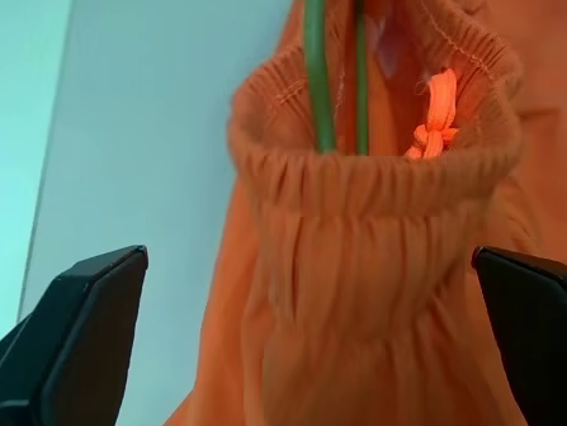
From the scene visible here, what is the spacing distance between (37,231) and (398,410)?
0.943 feet

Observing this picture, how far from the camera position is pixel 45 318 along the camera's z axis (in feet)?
0.223

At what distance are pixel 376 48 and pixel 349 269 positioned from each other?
0.098m

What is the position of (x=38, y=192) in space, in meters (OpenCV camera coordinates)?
(-0.171, -0.015, 0.338)

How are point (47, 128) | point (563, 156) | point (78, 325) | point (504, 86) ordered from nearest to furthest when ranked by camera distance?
point (78, 325) < point (504, 86) < point (563, 156) < point (47, 128)

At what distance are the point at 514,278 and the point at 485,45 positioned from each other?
2.38 inches

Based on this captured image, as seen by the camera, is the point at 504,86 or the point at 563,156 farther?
the point at 563,156

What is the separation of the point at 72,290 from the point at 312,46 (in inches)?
2.72

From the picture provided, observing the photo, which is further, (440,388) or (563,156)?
(563,156)

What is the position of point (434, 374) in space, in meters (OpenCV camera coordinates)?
(0.032, 0.034, 0.103)

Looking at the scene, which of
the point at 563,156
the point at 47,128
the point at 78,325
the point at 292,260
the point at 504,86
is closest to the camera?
the point at 78,325

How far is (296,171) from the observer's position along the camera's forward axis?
82mm

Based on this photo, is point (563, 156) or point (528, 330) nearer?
point (528, 330)

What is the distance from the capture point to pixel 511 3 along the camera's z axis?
264mm

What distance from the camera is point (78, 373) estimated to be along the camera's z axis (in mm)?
66

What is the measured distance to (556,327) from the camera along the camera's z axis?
7.8cm

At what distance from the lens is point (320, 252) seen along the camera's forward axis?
8.9cm

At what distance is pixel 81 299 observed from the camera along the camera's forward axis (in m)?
0.072

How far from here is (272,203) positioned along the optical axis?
0.088 metres

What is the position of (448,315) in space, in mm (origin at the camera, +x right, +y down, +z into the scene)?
(36, 22, 107)

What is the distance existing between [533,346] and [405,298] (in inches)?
0.92

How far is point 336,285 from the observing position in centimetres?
9.0
